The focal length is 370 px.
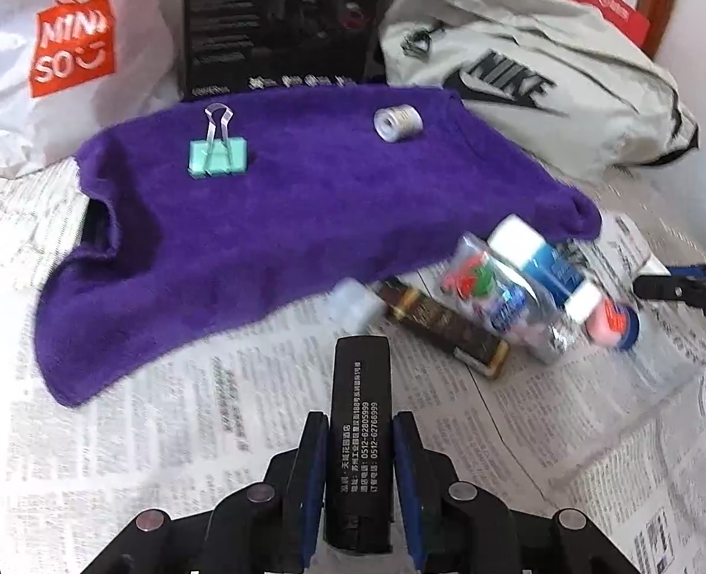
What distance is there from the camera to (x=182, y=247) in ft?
0.65

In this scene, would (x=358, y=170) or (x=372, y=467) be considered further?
(x=358, y=170)

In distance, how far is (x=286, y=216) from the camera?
225mm

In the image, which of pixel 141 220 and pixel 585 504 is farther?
pixel 141 220

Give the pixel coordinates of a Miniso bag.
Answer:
(69, 44)

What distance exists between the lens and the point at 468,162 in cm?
30.9

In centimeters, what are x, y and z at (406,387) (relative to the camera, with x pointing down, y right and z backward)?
(4.7, 2.5, -16.6)

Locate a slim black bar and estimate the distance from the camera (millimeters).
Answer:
(359, 429), 109 millimeters

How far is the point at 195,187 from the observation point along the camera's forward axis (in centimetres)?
23.7

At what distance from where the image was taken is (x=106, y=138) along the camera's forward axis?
0.23 meters

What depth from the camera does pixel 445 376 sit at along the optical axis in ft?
0.56

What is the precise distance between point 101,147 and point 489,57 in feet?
1.25

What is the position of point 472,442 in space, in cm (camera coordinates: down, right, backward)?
(7.0, 5.5, -14.9)

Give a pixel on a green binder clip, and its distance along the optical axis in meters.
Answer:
(218,156), 0.246 meters

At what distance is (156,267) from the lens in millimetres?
187

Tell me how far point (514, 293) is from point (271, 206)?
6.18 inches

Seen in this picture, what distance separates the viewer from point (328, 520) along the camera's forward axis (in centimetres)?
9.2

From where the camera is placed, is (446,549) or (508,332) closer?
(446,549)

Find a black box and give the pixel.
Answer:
[282,8]

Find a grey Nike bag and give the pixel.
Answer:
(531,79)

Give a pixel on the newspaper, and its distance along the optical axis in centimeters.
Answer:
(175, 453), 13.0 centimeters

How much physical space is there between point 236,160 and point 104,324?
0.16 m

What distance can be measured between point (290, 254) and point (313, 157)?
0.469 ft
